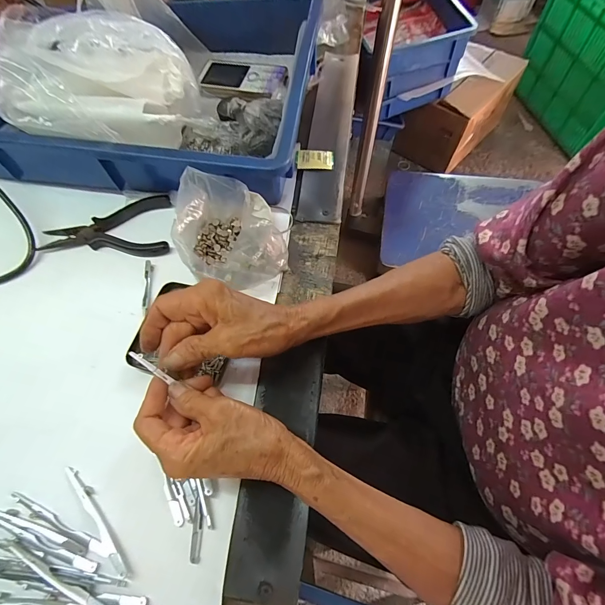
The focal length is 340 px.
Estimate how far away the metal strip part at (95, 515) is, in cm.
27.4
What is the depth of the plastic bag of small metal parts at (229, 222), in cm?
35.4
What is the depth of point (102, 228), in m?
0.390
